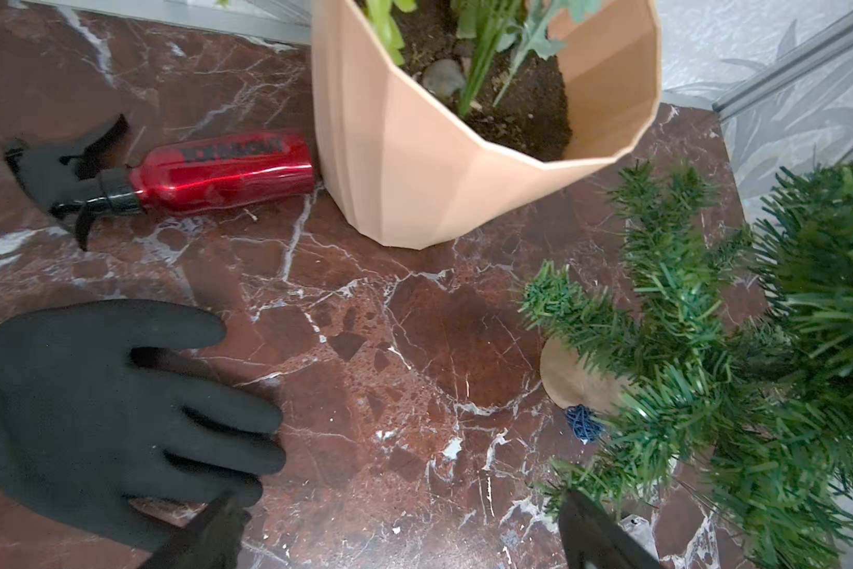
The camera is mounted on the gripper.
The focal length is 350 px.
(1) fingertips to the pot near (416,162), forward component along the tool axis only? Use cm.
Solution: About 12 centimeters, forward only.
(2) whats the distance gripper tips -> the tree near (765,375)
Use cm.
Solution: Estimated at 25 centimeters.
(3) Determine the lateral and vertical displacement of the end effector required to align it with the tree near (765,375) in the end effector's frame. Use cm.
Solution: Shift 22 centimeters right and 4 centimeters down.
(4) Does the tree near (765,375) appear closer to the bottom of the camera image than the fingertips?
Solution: No.
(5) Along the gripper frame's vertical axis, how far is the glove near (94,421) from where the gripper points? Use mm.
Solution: You'd move 61 millimeters down.
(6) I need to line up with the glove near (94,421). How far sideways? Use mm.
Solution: It's 182 millimeters left.
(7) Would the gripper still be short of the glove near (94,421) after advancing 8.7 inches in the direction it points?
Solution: No
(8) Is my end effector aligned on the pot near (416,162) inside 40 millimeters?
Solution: No
